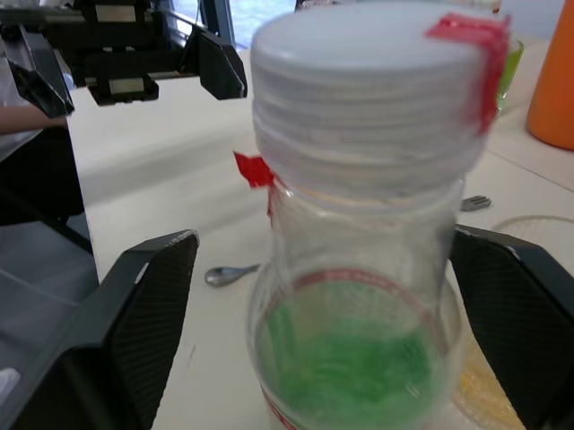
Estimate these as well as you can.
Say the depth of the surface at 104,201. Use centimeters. 34.1 cm.
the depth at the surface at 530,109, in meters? 0.380 m.
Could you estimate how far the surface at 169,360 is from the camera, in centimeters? 7.6 cm.
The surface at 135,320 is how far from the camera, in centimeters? 6.2 cm.
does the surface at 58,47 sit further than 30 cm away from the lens No.
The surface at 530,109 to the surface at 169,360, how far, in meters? 0.445 m.
